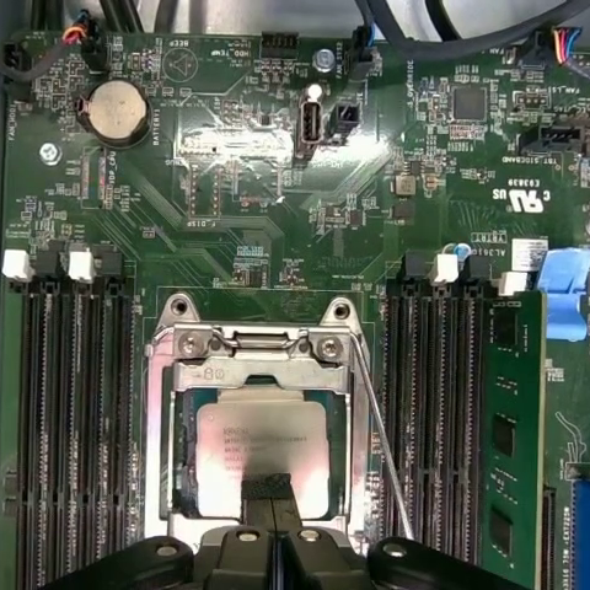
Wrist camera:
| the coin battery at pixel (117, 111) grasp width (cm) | 2.3 |
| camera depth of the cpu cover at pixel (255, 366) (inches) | 6.4 |
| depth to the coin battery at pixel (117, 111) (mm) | 163 |
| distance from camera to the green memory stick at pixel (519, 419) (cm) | 14.5 |
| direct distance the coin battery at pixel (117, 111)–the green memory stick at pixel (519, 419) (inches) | 6.3 |
